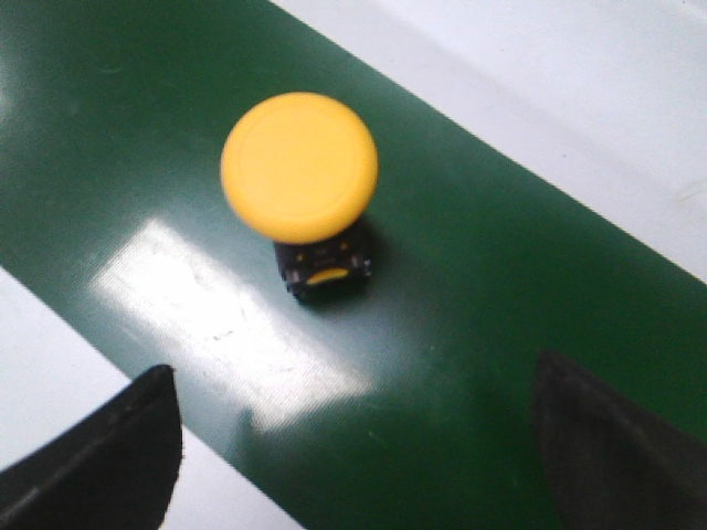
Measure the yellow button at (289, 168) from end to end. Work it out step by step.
Physical size ≈ 3.7 cm
Endpoints: (221, 168), (377, 168)
Size in the image = 377 - 221 = 156 px
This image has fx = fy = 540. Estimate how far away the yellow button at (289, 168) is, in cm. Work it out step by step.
Distance = focal length × physical size / size in the image = 540 × 3.7 / 156 = 12.8 cm
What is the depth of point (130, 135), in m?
0.22
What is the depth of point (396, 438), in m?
0.18
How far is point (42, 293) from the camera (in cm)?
19.9
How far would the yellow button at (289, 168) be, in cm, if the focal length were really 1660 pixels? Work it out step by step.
Distance = focal length × physical size / size in the image = 1660 × 3.7 / 156 = 39.4 cm
